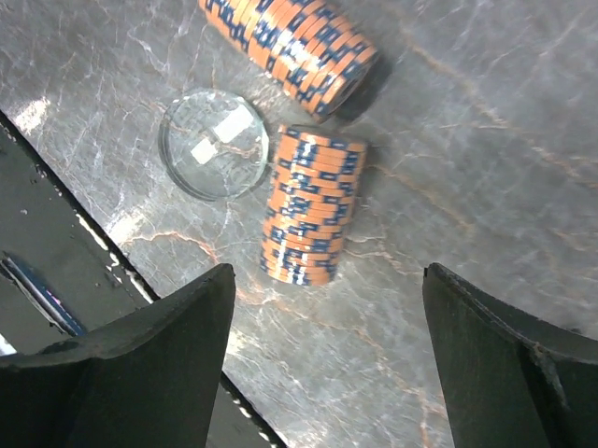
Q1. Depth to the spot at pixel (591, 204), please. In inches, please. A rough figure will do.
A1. 7

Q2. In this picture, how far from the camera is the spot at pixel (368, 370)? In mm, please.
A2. 233

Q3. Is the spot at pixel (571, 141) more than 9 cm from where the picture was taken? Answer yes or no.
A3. yes

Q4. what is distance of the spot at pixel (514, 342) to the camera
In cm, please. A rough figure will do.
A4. 7

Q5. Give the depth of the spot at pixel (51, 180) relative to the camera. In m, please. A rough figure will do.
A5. 0.25

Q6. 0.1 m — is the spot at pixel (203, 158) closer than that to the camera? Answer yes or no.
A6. no

